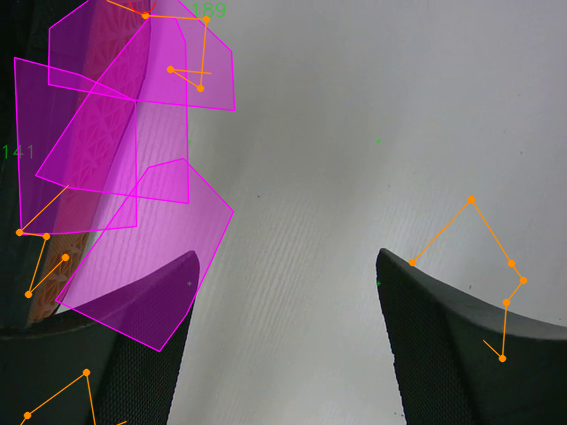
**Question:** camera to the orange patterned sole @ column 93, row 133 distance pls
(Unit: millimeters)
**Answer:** 181 mm or so.

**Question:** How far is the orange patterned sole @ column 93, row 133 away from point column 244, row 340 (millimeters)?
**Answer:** Straight line: 199 mm.

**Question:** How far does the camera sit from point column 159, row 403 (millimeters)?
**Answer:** It's 104 mm away.

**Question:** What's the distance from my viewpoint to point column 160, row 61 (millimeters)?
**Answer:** I'd estimate 239 mm.

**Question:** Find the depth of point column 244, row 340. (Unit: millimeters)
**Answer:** Depth: 295 mm.

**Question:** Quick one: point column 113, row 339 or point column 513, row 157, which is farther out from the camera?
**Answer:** It would be point column 513, row 157.

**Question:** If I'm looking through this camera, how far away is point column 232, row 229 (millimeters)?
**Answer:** Point column 232, row 229 sits about 274 mm away.

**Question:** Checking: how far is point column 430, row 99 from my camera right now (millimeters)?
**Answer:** 293 mm, roughly.

